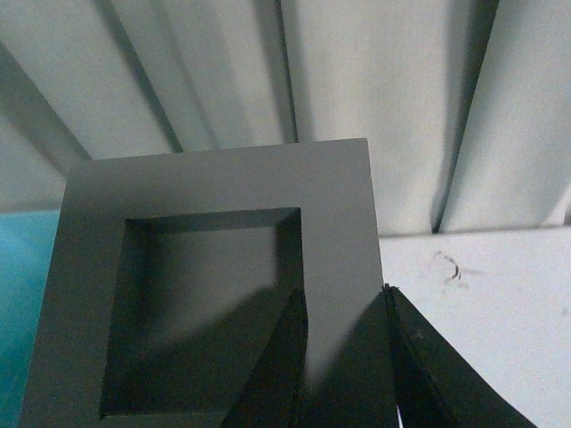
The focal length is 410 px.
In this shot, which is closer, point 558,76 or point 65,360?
point 65,360

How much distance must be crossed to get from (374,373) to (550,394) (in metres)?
0.257

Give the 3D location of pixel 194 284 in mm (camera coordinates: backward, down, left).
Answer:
(-113, 19, 25)

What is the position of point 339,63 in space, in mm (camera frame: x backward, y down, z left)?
(-224, -84, -30)

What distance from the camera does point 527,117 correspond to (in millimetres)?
240

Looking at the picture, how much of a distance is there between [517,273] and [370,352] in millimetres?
295

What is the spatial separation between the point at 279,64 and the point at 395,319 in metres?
0.194

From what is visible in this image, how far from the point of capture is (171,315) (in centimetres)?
11.1

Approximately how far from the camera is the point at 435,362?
73 millimetres

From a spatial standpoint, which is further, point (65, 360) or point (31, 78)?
point (31, 78)

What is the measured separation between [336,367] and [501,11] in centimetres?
19.5

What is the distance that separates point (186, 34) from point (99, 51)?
64 mm

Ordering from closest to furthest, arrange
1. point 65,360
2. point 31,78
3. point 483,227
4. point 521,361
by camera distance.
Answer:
point 65,360
point 31,78
point 521,361
point 483,227

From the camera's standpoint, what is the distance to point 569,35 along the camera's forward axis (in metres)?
0.193

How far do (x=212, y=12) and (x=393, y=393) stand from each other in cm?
19.7

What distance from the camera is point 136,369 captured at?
0.107 metres

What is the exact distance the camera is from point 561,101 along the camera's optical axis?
0.227 meters

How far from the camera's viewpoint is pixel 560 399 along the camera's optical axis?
0.267 metres

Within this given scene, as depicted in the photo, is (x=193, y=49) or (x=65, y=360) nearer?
(x=65, y=360)

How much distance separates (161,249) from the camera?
0.387 ft

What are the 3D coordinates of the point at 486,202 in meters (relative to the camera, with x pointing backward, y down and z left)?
(-0.322, -0.009, -0.162)

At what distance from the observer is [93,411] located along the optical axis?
0.093 meters

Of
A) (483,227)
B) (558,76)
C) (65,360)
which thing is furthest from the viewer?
(483,227)
